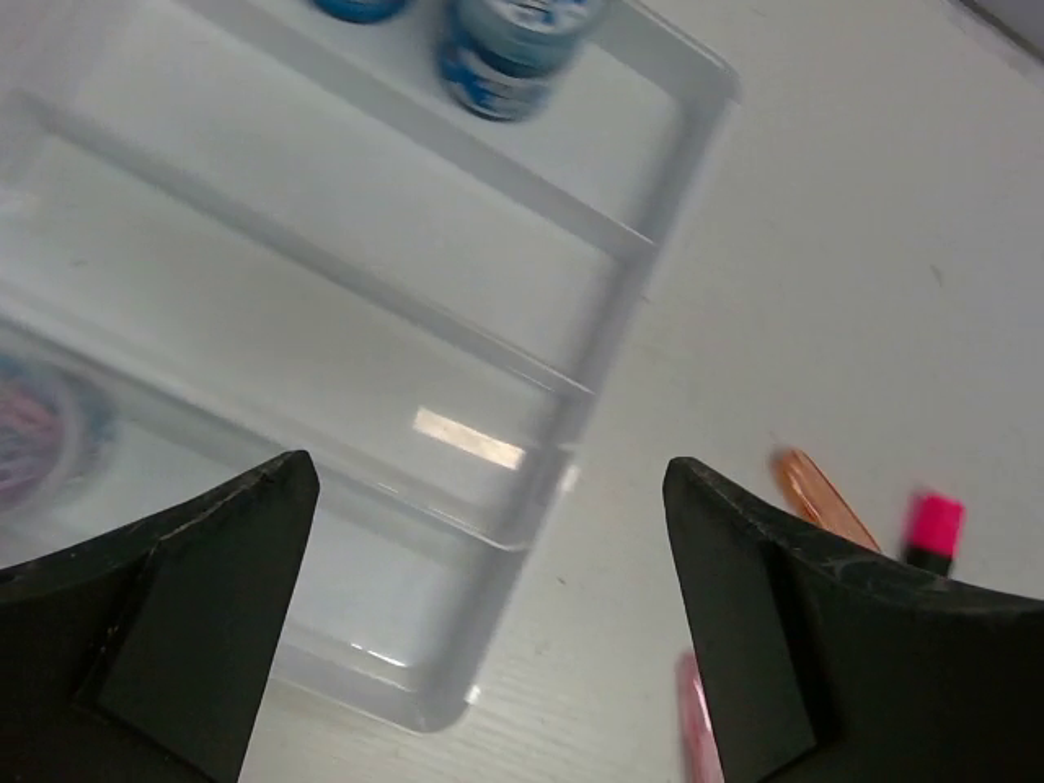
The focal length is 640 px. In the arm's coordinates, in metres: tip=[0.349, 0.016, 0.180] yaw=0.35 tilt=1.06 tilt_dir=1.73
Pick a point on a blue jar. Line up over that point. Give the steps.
Blue jar: pixel (514, 49)
Where the gripper would land: (395, 478)
Error right in the picture ≈ 0.037 m
Error up in the picture ≈ 0.179 m
Picture right, in the arm's axes = (cos(yaw), sin(yaw)) = (cos(0.35), sin(0.35)) = (0.939, 0.343)
Picture up, in the arm's axes = (-sin(yaw), cos(yaw)) = (-0.343, 0.939)
Move = error right × picture right + error up × picture up = 0.037 × (0.939, 0.343) + 0.179 × (-0.343, 0.939) = (-0.027, 0.181) m
Goal = tip + move = (0.349, 0.016) + (-0.027, 0.181) = (0.322, 0.197) m
Distance to move = √((-0.027)² + 0.181²) = 0.183 m
Lined up before moving (within 0.02 m)? 0.183 ≥ 0.02, so no
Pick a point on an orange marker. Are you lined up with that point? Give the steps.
Orange marker: pixel (824, 498)
Where the gripper would land: (395, 478)
Error right in the picture ≈ 0.233 m
Error up in the picture ≈ -0.011 m
Picture right, in the arm's axes = (cos(yaw), sin(yaw)) = (cos(0.35), sin(0.35)) = (0.939, 0.343)
Picture up, in the arm's axes = (-sin(yaw), cos(yaw)) = (-0.343, 0.939)
Move = error right × picture right + error up × picture up = 0.233 × (0.939, 0.343) + (-0.011) × (-0.343, 0.939) = (0.223, 0.070) m
Goal = tip + move = (0.349, 0.016) + (0.223, 0.070) = (0.572, 0.086) m
Distance to move = √(0.223² + 0.070²) = 0.234 m
Lined up (within 0.02 m)? 0.234 ≥ 0.02, so no
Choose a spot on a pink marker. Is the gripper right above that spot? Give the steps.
Pink marker: pixel (692, 718)
Where the gripper would land: (395, 478)
Error right in the picture ≈ 0.155 m
Error up in the picture ≈ -0.123 m
Picture right, in the arm's axes = (cos(yaw), sin(yaw)) = (cos(0.35), sin(0.35)) = (0.939, 0.343)
Picture up, in the arm's axes = (-sin(yaw), cos(yaw)) = (-0.343, 0.939)
Move = error right × picture right + error up × picture up = 0.155 × (0.939, 0.343) + (-0.123) × (-0.343, 0.939) = (0.188, -0.062) m
Goal = tip + move = (0.349, 0.016) + (0.188, -0.062) = (0.537, -0.046) m
Distance to move = √(0.188² + (-0.062)²) = 0.198 m
Lined up (within 0.02 m)? 0.198 ≥ 0.02, so no
